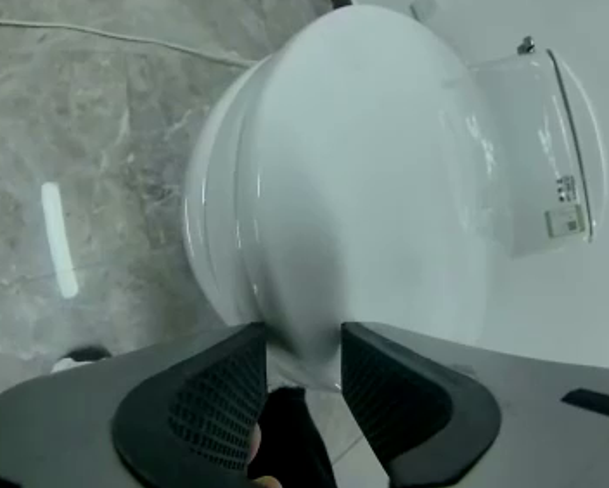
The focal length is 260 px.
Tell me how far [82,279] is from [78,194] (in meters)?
0.142

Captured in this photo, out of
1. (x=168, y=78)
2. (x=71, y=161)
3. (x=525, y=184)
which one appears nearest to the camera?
(x=71, y=161)

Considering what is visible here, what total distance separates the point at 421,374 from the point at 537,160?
52.8 centimetres

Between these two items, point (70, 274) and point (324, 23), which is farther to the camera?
point (70, 274)

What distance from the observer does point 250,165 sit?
0.101 metres

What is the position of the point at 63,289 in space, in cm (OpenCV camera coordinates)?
(-38.7, 9.0, 33.9)

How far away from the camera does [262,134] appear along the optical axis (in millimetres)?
100

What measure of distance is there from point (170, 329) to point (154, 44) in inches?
23.11

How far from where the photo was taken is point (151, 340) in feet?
1.426

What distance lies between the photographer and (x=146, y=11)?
0.383 m

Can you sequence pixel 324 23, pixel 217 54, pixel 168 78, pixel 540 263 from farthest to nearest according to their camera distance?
pixel 540 263, pixel 217 54, pixel 168 78, pixel 324 23

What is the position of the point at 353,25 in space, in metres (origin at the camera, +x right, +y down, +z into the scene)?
(0.029, -0.122, 0.115)

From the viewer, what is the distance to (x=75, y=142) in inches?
13.35

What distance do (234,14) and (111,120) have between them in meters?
0.459

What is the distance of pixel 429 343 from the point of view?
80mm

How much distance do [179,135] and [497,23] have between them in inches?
36.13

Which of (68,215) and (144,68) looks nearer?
(68,215)

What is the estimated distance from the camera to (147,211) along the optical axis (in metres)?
0.433

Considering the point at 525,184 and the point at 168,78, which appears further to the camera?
the point at 168,78

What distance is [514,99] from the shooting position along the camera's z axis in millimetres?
352

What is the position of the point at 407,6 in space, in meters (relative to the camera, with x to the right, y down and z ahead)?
(0.364, -0.797, 0.639)

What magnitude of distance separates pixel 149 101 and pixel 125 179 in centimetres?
16.7

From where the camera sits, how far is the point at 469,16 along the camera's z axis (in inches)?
20.93
